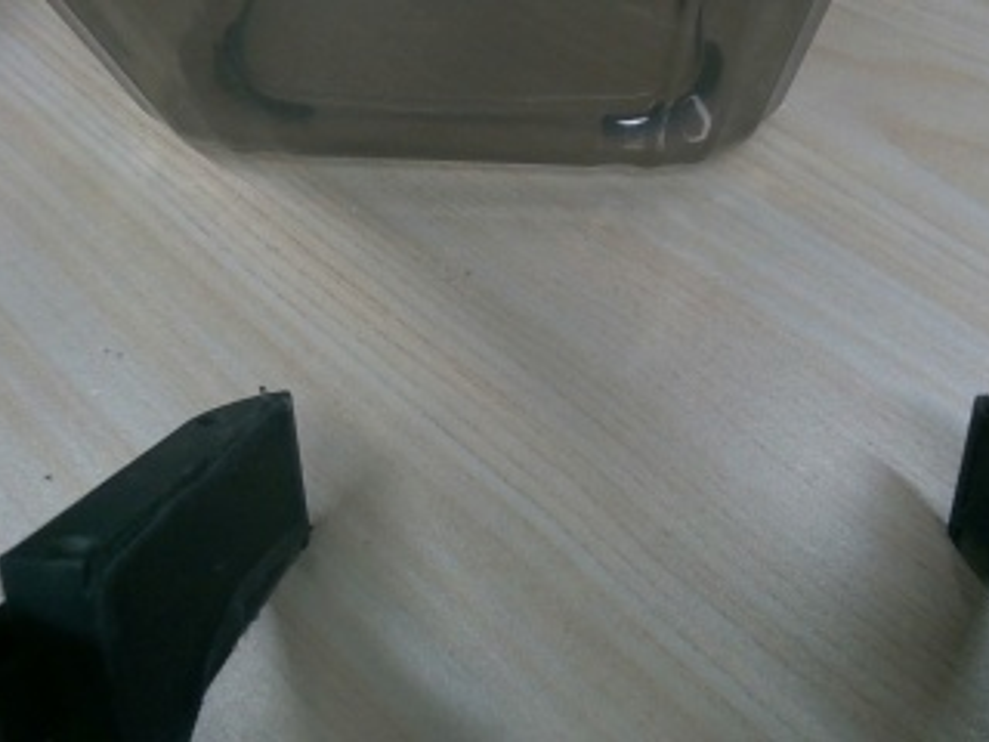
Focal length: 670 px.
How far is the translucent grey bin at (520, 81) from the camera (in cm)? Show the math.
Real size ≈ 13.8 cm
Edge pixels: (125, 81), (789, 81)
Apparent size = 789 − 125 = 664 px
Depth = focal length × real size ÷ apparent size = 670 × 13.8 ÷ 664 = 13.9 cm
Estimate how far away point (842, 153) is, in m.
0.131
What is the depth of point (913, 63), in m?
0.143
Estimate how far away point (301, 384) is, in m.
0.109
